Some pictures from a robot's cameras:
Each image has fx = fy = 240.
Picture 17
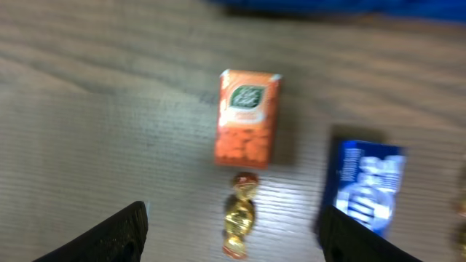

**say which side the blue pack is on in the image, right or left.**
right

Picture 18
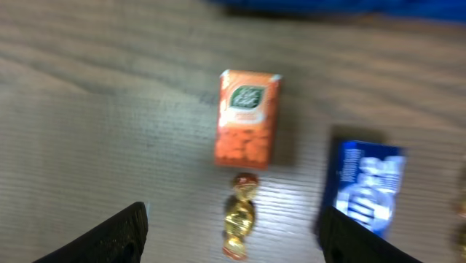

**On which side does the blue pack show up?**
right

